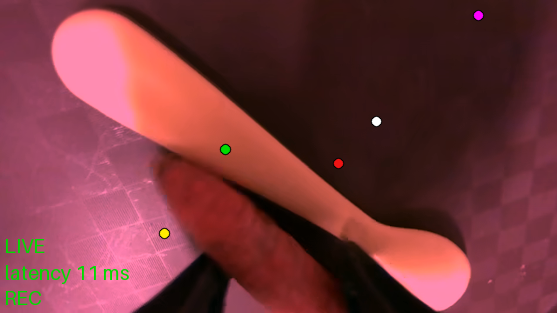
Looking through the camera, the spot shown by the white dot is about 0.089 metres away.
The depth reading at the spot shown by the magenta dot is 0.083 metres.
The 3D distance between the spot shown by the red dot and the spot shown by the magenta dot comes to 0.060 metres.
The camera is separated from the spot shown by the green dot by 0.079 metres.
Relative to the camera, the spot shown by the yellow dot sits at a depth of 0.091 metres.
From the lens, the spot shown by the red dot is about 0.092 metres away.
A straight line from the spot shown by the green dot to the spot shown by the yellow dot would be 0.037 metres long.
